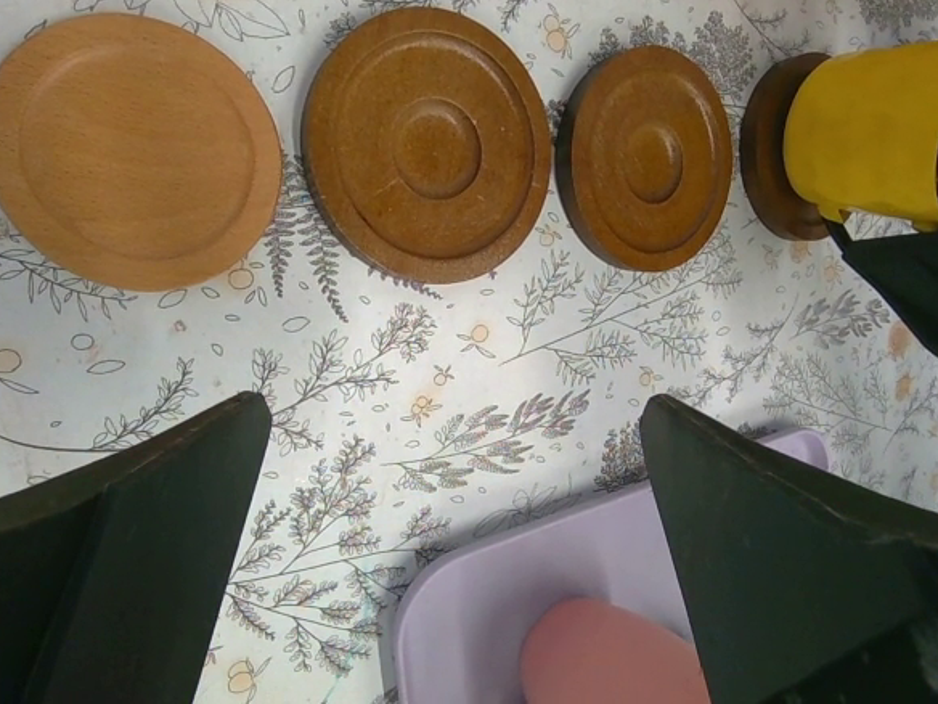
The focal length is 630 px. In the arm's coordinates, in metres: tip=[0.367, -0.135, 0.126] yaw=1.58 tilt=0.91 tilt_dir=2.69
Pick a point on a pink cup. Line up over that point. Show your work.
Pink cup: pixel (609, 656)
Where the gripper would land: (314, 351)
Gap right in the picture ≈ 0.111 m
Gap up in the picture ≈ -0.135 m
Picture right, in the arm's axes = (cos(yaw), sin(yaw)) = (cos(1.58), sin(1.58)) = (-0.009, 1.000)
Picture up, in the arm's axes = (-sin(yaw), cos(yaw)) = (-1.000, -0.009)
Move = gap right · picture right + gap up · picture up = 0.111 · (-0.009, 1.000) + (-0.135) · (-1.000, -0.009) = (0.134, 0.112) m
Target = tip + move = (0.367, -0.135) + (0.134, 0.112) = (0.501, -0.023) m
Distance to move = √(0.134² + 0.112²) = 0.175 m
Lined up to begin with (within 0.02 m)? 0.175 ≥ 0.02, so no
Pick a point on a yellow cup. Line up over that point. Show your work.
Yellow cup: pixel (890, 134)
Where the gripper would land: (314, 351)
Gap right in the picture ≈ 0.253 m
Gap up in the picture ≈ 0.097 m
Picture right, in the arm's axes = (cos(yaw), sin(yaw)) = (cos(1.58), sin(1.58)) = (-0.009, 1.000)
Picture up, in the arm's axes = (-sin(yaw), cos(yaw)) = (-1.000, -0.009)
Move = gap right · picture right + gap up · picture up = 0.253 · (-0.009, 1.000) + 0.097 · (-1.000, -0.009) = (-0.099, 0.252) m
Target = tip + move = (0.367, -0.135) + (-0.099, 0.252) = (0.268, 0.117) m
Distance to move = √((-0.099)² + 0.252²) = 0.271 m
Lined up to begin with (within 0.02 m)? 0.271 ≥ 0.02, so no
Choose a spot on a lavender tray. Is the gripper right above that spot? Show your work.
Lavender tray: pixel (481, 616)
Where the gripper would land: (314, 351)
Gap right in the picture ≈ 0.077 m
Gap up in the picture ≈ -0.132 m
Picture right, in the arm's axes = (cos(yaw), sin(yaw)) = (cos(1.58), sin(1.58)) = (-0.009, 1.000)
Picture up, in the arm's axes = (-sin(yaw), cos(yaw)) = (-1.000, -0.009)
Move = gap right · picture right + gap up · picture up = 0.077 · (-0.009, 1.000) + (-0.132) · (-1.000, -0.009) = (0.131, 0.078) m
Target = tip + move = (0.367, -0.135) + (0.131, 0.078) = (0.498, -0.057) m
Distance to move = √(0.131² + 0.078²) = 0.152 m
Lined up (within 0.02 m)? 0.152 ≥ 0.02, so no
